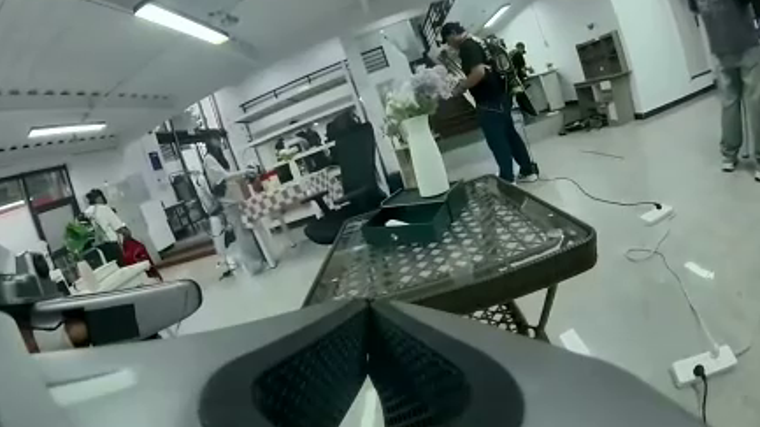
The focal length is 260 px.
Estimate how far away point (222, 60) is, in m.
3.635
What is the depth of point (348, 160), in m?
1.944
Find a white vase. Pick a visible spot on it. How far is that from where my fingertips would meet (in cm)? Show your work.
Where the fingertips would meet: at (356, 301), depth ~ 10.7 cm
White vase: at (429, 164), depth ~ 74.6 cm
Forward = object depth - fingertip depth = 74.6 - 10.7 = 63.9 cm
Right of the fingertips ~ 16.7 cm
Down from the fingertips ~ -8.7 cm
Straight-line distance = sqrt(forward**2 + right**2 + down**2) = sqrt(63.9**2 + 16.7**2 + (-8.7)**2) = 66.6 cm
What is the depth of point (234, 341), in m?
0.067
